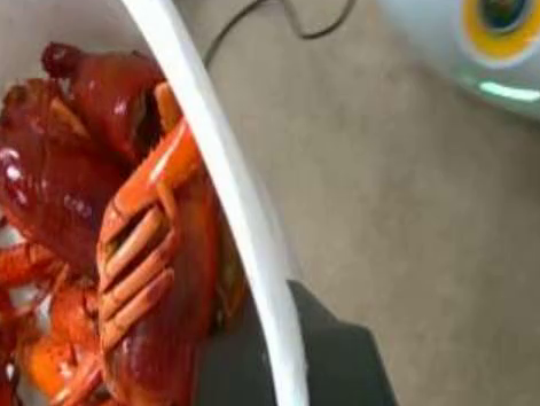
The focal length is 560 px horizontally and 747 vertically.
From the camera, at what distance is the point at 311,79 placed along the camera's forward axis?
0.967 metres

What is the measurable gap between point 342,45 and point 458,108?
0.206 meters

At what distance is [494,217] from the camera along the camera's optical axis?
0.786 m

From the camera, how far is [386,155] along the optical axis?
88.3 cm

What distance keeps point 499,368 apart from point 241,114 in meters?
0.541

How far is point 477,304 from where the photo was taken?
2.605ft

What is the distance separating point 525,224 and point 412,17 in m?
0.274

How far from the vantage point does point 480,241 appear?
79.5cm

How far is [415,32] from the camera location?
654 mm

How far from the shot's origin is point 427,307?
836 millimetres

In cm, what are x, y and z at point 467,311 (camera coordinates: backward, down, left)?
(-80.1, 11.6, -27.5)

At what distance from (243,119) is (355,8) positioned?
0.817ft

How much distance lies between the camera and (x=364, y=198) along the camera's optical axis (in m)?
0.901

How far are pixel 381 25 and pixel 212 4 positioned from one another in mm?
358

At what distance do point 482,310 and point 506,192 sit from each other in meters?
0.124

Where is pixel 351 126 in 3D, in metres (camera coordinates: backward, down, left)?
(-0.920, -0.089, -0.128)

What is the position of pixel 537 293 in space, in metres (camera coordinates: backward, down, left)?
(-0.752, 0.090, -0.347)

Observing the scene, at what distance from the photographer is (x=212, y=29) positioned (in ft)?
3.605
